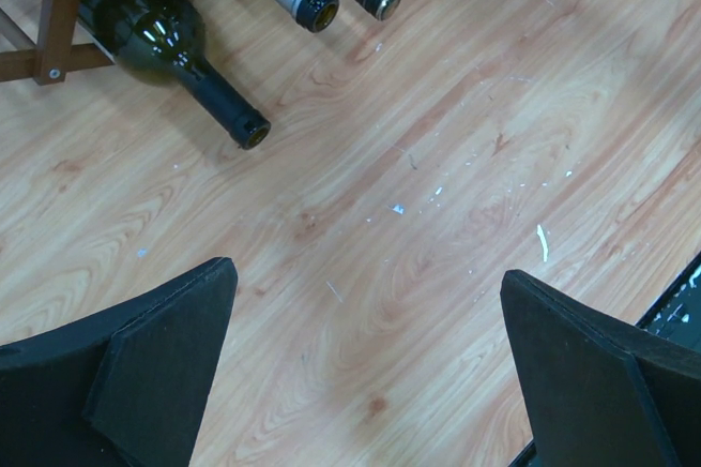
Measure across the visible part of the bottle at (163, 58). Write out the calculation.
Real size ~ 6.4 cm
Edge pixels: (142, 80), (202, 20)
Size in pixels = sqrt((202 - 142)**2 + (80 - 20)**2) = 85 px
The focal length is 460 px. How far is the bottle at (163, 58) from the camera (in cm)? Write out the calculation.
Depth = focal length * real size / size in pixels = 460 * 6.4 / 85 = 34.6 cm
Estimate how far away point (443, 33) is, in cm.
45.4
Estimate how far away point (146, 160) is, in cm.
42.3
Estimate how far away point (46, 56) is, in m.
0.327
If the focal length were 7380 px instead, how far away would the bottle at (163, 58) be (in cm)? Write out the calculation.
Depth = focal length * real size / size in pixels = 7380 * 6.4 / 85 = 555.7 cm
